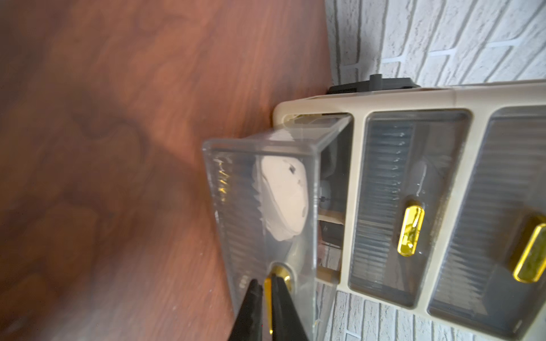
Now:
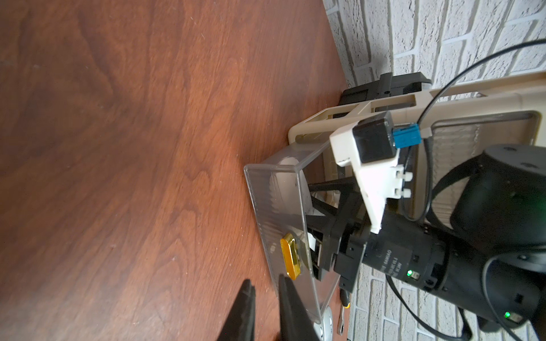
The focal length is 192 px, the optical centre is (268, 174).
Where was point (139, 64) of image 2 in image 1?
out of view
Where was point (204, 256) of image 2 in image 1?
[116, 303]
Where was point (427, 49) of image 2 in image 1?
[414, 58]
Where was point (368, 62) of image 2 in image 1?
[355, 62]
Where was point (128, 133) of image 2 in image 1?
out of view
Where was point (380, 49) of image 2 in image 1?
[369, 50]
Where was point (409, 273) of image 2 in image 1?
moved
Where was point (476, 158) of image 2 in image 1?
moved
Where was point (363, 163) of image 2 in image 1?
moved
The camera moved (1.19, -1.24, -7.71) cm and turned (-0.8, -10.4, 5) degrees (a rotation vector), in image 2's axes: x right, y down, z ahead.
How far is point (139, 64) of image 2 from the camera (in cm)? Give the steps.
Match in image 1: out of view, so can't triangulate
Estimated depth ≈ 12.4 cm
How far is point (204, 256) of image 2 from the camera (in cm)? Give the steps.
Match in image 1: (116, 303)
Lens distortion: small, but non-square pixels can throw off triangulation
Estimated depth ≈ 17.0 cm
